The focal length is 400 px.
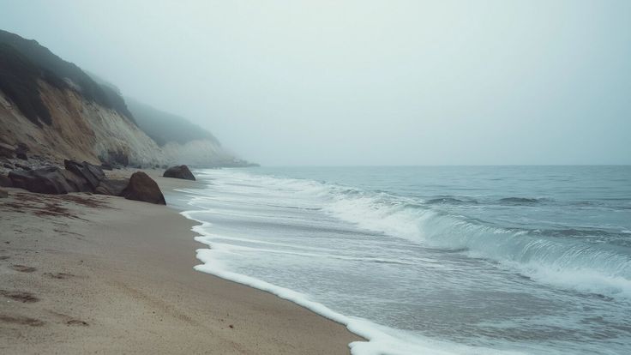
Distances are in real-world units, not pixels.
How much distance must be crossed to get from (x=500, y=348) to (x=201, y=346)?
9.15 feet

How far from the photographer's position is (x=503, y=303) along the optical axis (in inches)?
214

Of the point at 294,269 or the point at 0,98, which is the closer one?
the point at 294,269

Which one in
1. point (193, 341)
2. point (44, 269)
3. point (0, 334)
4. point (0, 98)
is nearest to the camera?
point (0, 334)

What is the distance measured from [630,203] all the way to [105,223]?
22295 millimetres

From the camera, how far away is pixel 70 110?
110 feet

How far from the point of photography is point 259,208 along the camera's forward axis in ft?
53.7

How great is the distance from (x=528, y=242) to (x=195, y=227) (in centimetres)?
772

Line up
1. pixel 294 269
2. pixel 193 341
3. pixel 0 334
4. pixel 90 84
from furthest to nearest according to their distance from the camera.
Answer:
pixel 90 84, pixel 294 269, pixel 193 341, pixel 0 334

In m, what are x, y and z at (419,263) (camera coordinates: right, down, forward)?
(2.03, 1.68, 7.89)

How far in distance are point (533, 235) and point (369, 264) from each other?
4.78m

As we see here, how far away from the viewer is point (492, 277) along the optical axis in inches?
278

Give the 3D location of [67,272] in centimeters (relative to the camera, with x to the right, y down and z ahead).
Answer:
(-258, 98, 420)

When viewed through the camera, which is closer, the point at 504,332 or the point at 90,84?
the point at 504,332

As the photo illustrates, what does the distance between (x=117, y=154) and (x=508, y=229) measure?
4180 centimetres

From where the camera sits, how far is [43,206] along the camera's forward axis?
831 centimetres

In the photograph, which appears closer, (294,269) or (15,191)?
(294,269)

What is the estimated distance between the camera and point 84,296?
3568 mm

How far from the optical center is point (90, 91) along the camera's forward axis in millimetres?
46688

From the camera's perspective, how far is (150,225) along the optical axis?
30.4ft

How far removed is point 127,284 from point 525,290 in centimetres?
565

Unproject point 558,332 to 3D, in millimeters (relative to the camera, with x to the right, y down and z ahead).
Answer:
(2687, 1711, 4469)

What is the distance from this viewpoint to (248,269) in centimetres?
615
